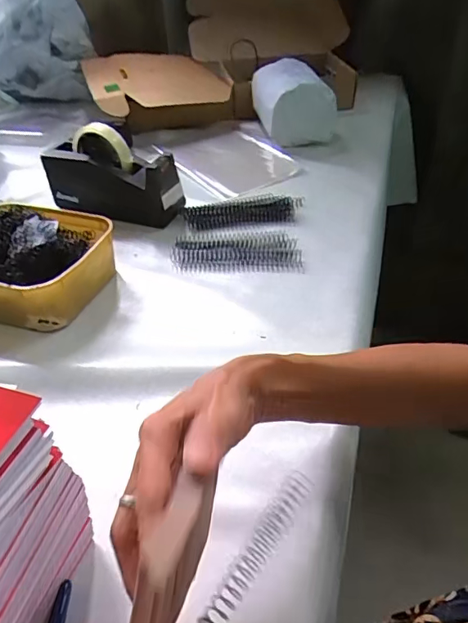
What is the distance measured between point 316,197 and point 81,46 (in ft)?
2.567

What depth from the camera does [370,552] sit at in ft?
4.487

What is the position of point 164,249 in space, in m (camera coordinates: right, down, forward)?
(-0.098, -0.087, 0.665)

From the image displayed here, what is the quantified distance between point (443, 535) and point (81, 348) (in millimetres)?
1287

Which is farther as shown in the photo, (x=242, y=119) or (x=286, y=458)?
(x=242, y=119)

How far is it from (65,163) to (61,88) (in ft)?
1.854

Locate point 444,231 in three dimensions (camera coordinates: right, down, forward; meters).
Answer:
(0.608, -0.230, 1.368)

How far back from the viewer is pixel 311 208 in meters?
0.730

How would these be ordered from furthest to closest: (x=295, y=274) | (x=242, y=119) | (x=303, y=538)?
1. (x=242, y=119)
2. (x=295, y=274)
3. (x=303, y=538)

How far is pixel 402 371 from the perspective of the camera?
0.368 m

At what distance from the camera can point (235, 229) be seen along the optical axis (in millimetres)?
681

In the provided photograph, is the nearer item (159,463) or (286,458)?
(159,463)

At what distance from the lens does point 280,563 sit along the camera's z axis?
1.100 feet

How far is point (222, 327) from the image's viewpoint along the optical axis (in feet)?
1.737

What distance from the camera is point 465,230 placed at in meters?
1.321

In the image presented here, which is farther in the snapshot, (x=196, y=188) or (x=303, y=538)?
(x=196, y=188)

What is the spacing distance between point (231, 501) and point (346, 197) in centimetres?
56.0

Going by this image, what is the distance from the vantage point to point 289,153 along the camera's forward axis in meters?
0.898

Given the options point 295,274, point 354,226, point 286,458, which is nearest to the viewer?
point 286,458

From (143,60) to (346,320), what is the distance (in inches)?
37.82

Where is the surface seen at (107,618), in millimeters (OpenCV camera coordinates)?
(-86, 208, 321)

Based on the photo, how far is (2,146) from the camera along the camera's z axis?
0.985 meters

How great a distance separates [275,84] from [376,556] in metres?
1.272
